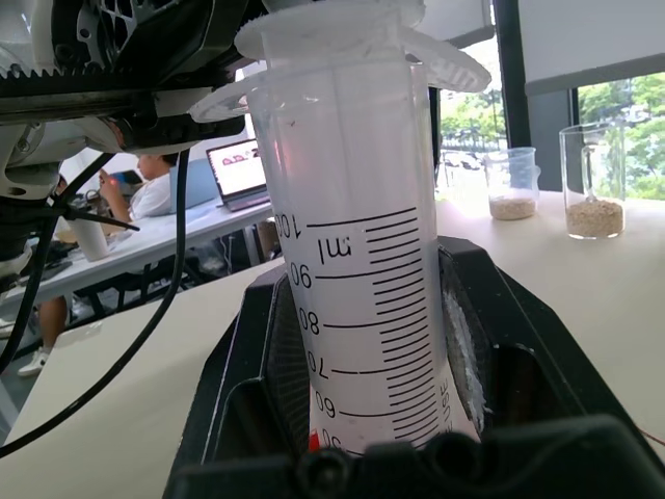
(1) From the camera, how far is the syringe seen at [357, 229]?
A. 1.5 inches
B. 2.9 inches
Solution: B.
(2) From the camera, how far is the spot at pixel [459, 57]?
A. 5.6 inches
B. 3.0 inches
Solution: B.
(3) From the camera, how far is the spot at pixel [211, 42]?
A. 2.0 inches
B. 4.2 inches
Solution: B.
(4) From the camera, how far is the spot at pixel [276, 155]?
A. 2.1 inches
B. 4.2 inches
C. 5.9 inches
D. 3.0 inches
Solution: D.
